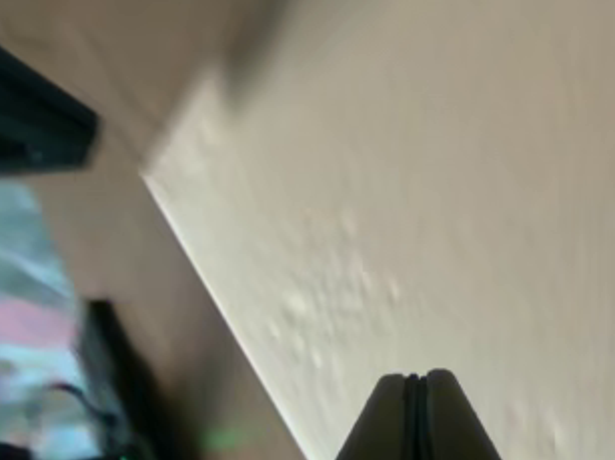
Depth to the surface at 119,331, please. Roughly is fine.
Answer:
64 cm from the camera.
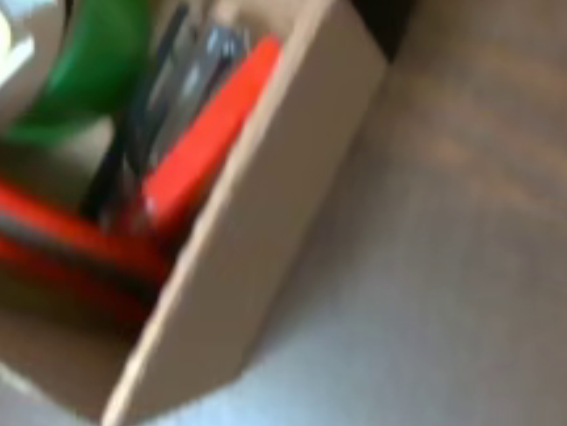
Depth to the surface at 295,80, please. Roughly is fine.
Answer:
22 cm from the camera.
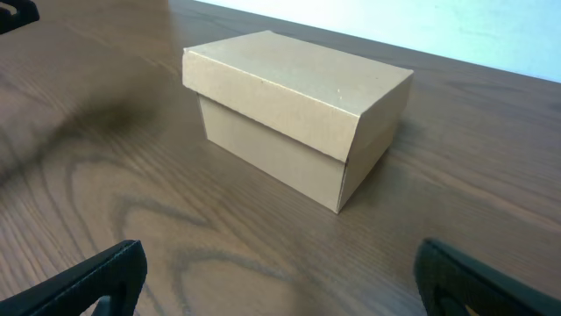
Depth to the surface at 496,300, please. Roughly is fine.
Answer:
6 cm from the camera.
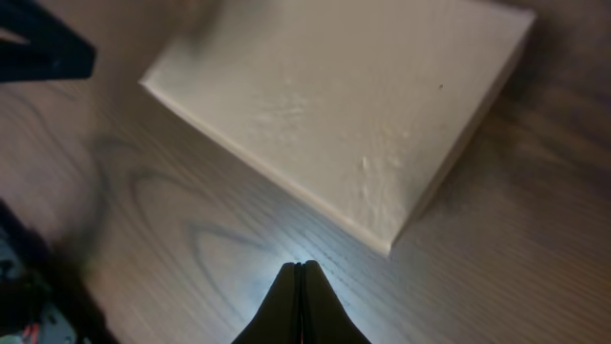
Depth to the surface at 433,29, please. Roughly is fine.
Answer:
16 cm from the camera.
